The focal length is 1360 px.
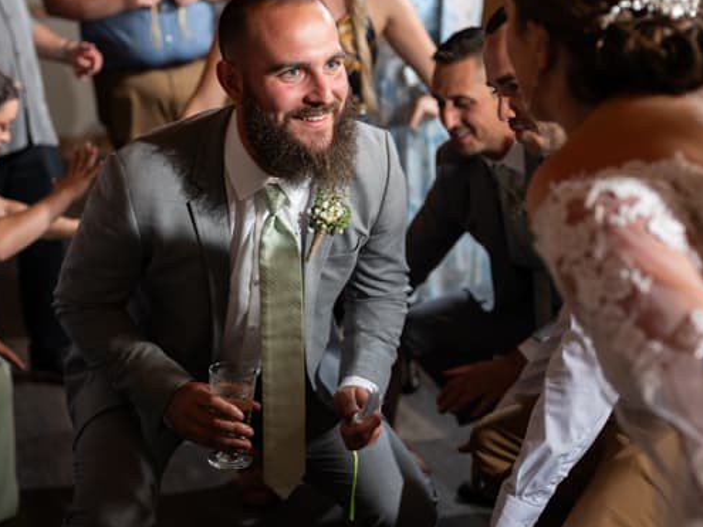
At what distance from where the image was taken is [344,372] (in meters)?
2.82

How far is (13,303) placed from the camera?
6.29 m

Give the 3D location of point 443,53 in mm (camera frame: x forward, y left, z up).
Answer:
(3546, -241, 549)

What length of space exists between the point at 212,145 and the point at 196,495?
130 cm

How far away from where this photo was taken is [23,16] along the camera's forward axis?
4.90m

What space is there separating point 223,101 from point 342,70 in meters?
1.43

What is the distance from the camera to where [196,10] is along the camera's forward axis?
197 inches

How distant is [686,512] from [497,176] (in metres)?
1.94

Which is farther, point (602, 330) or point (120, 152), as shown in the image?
point (120, 152)

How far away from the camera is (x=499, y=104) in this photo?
3.28 metres

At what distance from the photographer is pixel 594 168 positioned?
1.68 meters

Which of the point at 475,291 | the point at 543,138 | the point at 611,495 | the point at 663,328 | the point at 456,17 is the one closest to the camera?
the point at 663,328

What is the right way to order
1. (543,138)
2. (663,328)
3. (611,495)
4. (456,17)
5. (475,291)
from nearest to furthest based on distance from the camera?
(663,328) → (611,495) → (543,138) → (475,291) → (456,17)

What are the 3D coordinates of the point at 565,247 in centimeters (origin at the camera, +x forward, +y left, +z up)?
(167, -26, 2)

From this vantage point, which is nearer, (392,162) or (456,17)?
(392,162)

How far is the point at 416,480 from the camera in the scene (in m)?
2.88

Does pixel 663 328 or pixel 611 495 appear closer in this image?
pixel 663 328

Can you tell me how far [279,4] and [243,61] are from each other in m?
0.14

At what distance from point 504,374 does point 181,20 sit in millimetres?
2315

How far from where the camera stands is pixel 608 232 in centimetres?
161

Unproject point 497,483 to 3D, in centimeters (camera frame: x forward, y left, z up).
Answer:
(318, -34, -51)

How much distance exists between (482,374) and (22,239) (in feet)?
4.50

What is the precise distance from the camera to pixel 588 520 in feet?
8.27
